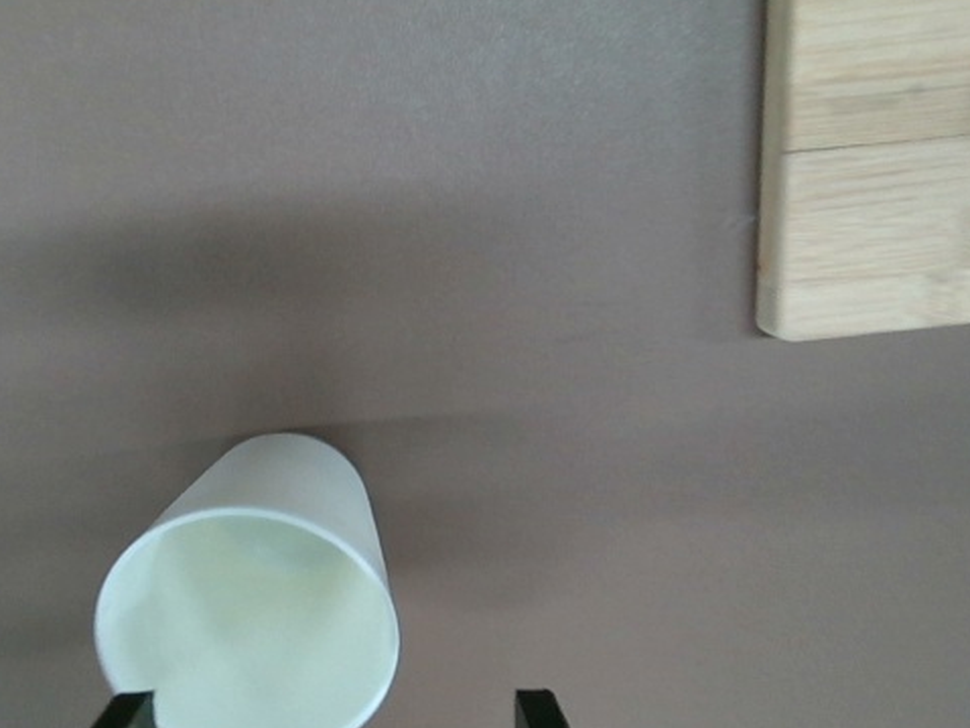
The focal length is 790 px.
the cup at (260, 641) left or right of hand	Left
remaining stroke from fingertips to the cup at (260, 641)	6.7 cm
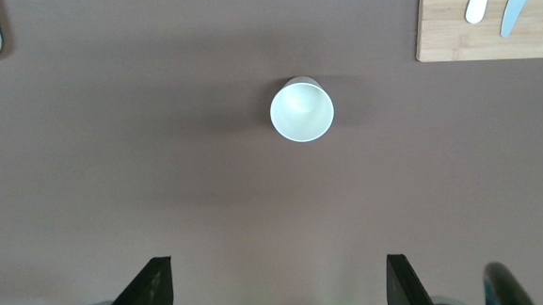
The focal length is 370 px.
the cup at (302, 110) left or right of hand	Right
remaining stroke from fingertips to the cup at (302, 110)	32.5 cm
